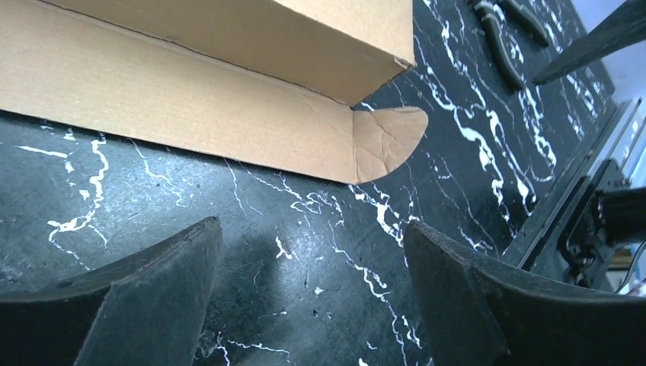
Operator: If I'm looking through this camera, how far away is the box at (x=225, y=78)? Answer in centimetres. Answer in JSON.
Robot: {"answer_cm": 19.8}
Operator: What's the lateral misalignment of the box at (x=225, y=78) relative to the jaws? Answer in centimetres. Answer in JSON. Positive means right.
Robot: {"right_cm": -5.3}
